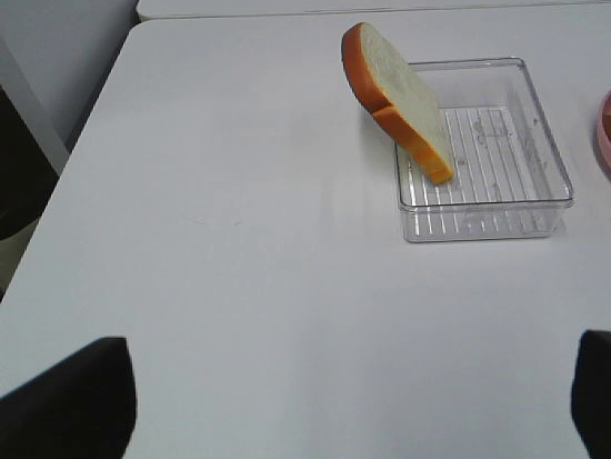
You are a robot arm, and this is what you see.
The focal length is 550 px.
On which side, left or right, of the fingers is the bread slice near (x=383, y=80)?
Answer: right
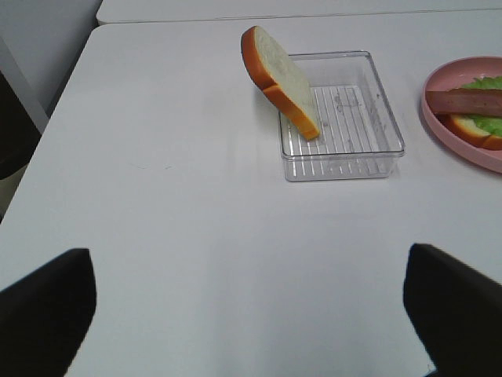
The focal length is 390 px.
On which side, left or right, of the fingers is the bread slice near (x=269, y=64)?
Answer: right
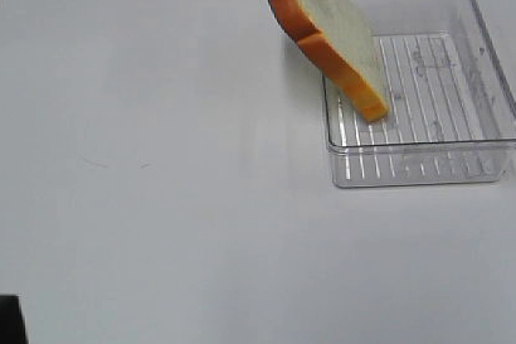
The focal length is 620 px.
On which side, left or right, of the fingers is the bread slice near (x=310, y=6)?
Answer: right
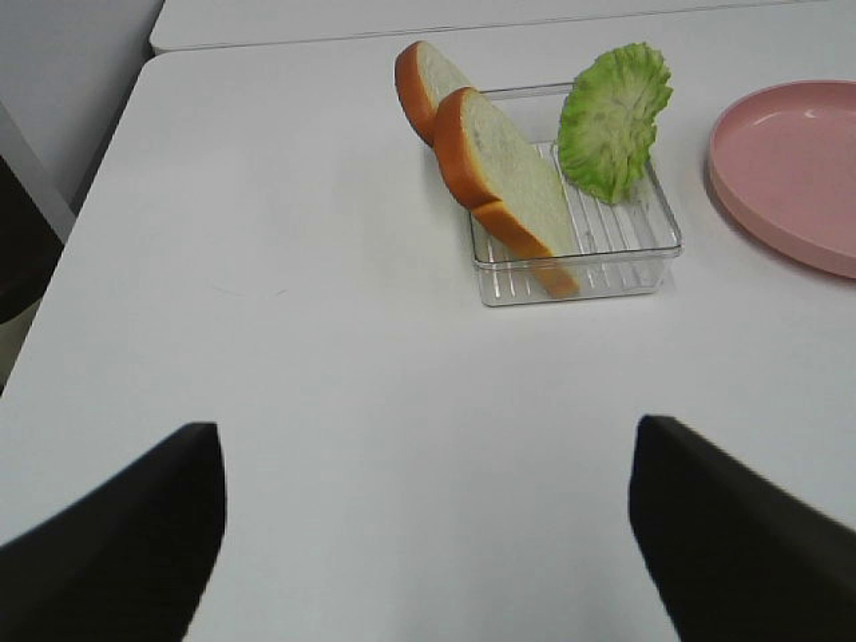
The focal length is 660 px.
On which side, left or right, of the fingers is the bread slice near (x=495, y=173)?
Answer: right
